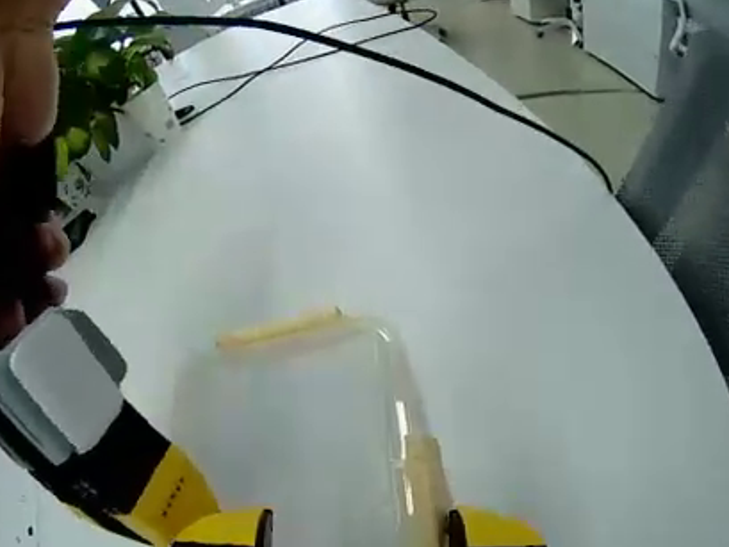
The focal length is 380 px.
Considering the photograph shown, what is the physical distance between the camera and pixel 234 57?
2.791 feet

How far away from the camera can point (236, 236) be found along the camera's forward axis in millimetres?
329

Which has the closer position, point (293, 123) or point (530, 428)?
point (530, 428)

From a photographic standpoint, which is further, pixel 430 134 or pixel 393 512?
pixel 430 134

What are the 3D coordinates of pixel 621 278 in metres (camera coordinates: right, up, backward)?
(0.169, 0.004, -0.208)

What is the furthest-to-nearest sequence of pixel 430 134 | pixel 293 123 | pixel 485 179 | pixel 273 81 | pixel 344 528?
pixel 273 81 > pixel 293 123 > pixel 430 134 > pixel 485 179 > pixel 344 528

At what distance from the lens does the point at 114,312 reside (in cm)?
32.1

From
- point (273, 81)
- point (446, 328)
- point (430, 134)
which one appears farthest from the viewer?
point (273, 81)

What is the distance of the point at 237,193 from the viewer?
376 mm

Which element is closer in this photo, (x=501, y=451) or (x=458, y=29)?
(x=501, y=451)

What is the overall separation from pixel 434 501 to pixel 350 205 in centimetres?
23.1

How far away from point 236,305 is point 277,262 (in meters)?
0.046

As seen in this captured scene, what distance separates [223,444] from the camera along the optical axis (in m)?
0.207

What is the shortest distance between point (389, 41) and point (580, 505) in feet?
2.297

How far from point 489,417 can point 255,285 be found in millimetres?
193

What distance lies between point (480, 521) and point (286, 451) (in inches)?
5.50

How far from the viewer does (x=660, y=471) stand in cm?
13.2

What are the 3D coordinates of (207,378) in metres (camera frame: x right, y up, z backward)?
(-0.111, -0.071, -0.241)

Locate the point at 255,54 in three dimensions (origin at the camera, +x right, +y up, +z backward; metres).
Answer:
(-0.260, 0.555, -0.796)

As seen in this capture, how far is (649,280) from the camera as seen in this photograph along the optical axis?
20.2 cm

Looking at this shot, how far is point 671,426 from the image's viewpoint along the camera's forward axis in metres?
0.144

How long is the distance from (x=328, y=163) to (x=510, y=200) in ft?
0.587

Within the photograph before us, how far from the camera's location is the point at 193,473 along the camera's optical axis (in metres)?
0.097
